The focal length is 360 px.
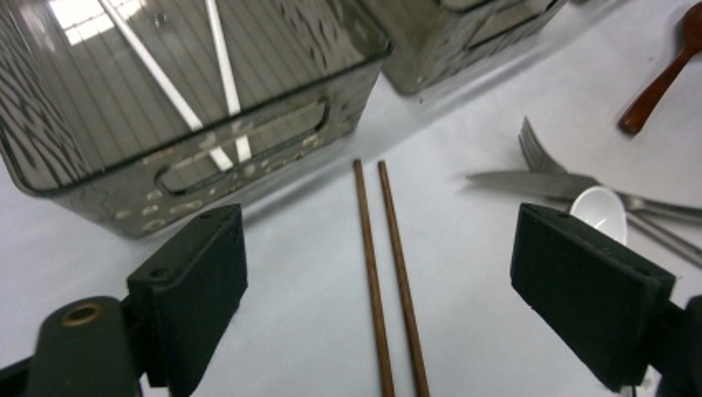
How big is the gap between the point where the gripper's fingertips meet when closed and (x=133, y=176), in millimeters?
93

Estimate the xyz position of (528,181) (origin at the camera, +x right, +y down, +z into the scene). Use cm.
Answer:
(11.5, -1.2, 23.1)

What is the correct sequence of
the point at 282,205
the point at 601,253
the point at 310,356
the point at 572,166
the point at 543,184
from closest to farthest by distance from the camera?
1. the point at 601,253
2. the point at 310,356
3. the point at 282,205
4. the point at 543,184
5. the point at 572,166

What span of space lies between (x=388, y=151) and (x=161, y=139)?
0.447 ft

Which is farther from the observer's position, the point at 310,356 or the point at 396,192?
the point at 396,192

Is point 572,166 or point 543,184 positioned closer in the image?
point 543,184

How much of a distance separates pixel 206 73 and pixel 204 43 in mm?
23

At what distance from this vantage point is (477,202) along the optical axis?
0.233 m

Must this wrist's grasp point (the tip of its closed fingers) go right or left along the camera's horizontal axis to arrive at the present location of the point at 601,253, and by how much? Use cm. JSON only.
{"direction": "right", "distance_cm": 4.1}

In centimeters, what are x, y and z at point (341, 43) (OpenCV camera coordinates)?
(-0.5, -8.7, 20.1)

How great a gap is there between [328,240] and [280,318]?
49 millimetres

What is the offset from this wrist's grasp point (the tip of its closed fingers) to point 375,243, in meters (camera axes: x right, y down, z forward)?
(0.005, 0.019, 0.099)

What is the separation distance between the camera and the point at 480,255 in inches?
8.71

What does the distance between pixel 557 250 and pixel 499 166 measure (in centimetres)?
17.3

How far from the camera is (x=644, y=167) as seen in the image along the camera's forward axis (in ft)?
0.871

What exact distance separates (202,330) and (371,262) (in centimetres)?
13.9

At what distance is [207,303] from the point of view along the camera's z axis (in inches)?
3.03

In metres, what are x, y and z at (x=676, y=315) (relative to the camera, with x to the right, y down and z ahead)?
(0.058, 0.021, 0.063)

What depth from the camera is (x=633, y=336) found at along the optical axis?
66 mm

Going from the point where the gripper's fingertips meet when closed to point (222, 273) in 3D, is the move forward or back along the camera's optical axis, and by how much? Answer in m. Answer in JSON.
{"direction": "back", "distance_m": 0.029}

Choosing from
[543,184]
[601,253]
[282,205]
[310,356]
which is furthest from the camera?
[543,184]

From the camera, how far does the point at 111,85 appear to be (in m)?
0.212

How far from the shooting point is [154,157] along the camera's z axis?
13.0 centimetres

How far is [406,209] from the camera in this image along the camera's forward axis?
222 millimetres

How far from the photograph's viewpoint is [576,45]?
29.4 centimetres

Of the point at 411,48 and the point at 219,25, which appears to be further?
the point at 219,25
